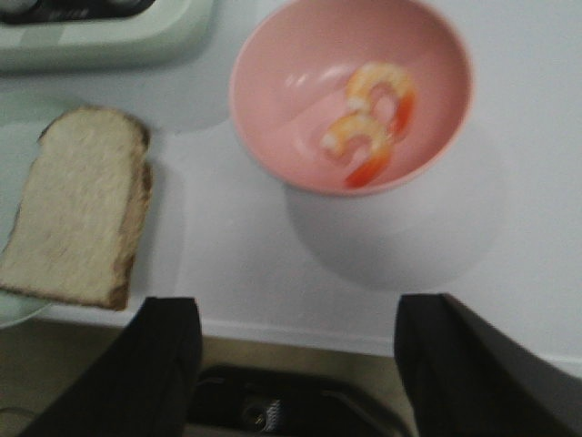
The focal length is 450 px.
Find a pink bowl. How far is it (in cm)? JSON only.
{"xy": [296, 64], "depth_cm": 29.2}
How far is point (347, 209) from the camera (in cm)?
29.0
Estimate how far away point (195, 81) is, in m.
0.344
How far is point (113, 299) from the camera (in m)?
0.265
